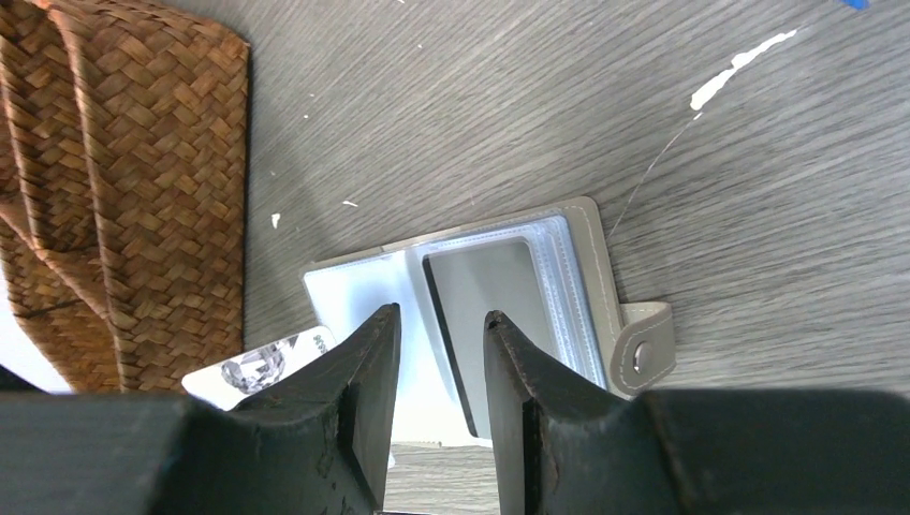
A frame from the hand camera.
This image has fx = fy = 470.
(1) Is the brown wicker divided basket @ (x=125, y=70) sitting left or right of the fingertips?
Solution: left
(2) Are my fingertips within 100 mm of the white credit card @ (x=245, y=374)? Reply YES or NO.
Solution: YES
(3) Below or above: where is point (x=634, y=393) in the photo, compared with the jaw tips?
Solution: below
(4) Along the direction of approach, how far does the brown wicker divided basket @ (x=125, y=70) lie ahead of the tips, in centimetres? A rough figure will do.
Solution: 11 cm
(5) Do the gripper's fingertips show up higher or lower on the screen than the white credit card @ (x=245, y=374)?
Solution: higher
